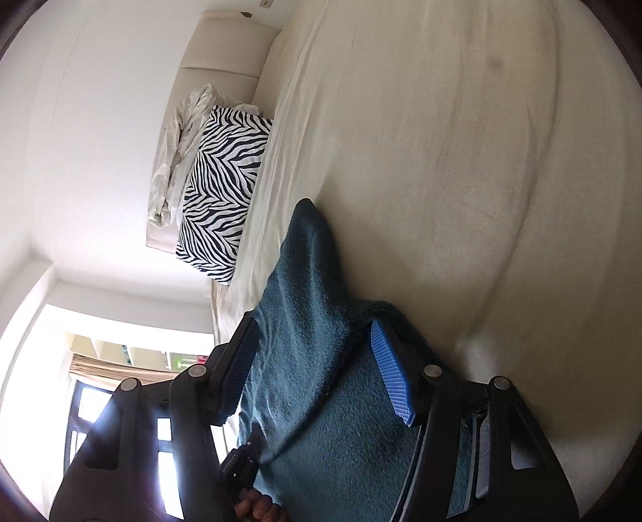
What's the range from the camera to point [404, 100] (centimetres)? Looks like 13.0 cm.
What distance is point [152, 263] from the camera at (centimetres)? Roughly 183.4 cm from the viewpoint.
How far does the camera sit from point [409, 98] (centimetres)? Its depth is about 12.6 cm.
Which sits further from the lens, point [434, 317] or point [363, 224]? Point [363, 224] is further.
What depth would a depth sensor at the camera report for point [258, 157] (centimetres)? Close to 62.9 cm.
Need depth of point [482, 110] from the camera. In centimetres, please. About 7.9 cm.
